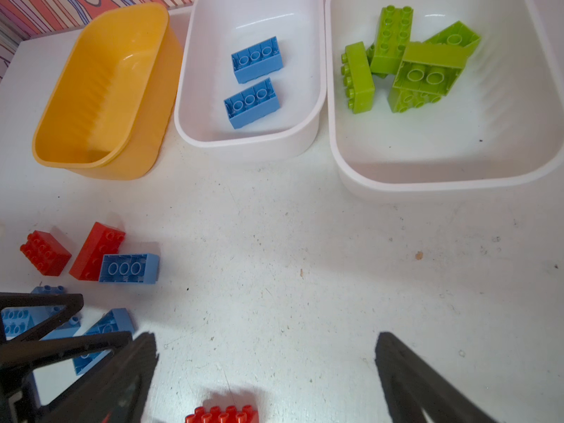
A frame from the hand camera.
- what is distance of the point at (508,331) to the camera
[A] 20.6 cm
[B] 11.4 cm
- A
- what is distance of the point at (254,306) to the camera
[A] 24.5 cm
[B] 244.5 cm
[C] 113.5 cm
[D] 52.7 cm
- A
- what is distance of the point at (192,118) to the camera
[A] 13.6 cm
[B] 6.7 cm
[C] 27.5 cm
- C
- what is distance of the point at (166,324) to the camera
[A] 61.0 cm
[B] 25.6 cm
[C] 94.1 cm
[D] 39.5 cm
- B
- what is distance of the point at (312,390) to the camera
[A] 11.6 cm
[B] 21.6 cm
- B
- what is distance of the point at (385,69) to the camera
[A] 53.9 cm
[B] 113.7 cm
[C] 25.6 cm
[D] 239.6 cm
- C
